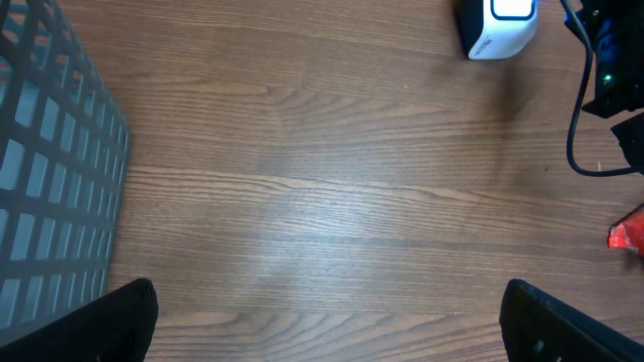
**For this image, is the spot at (488, 65) less than 30 cm away from the camera?**
nope

**For this image, is the spot at (456, 318) less than 26 cm away from the camera?**
nope

**For this image, is the spot at (171, 280) less than 50 cm away from the camera?**
yep

**For this image, is the spot at (228, 247) less than 19 cm away from the camera?**
nope

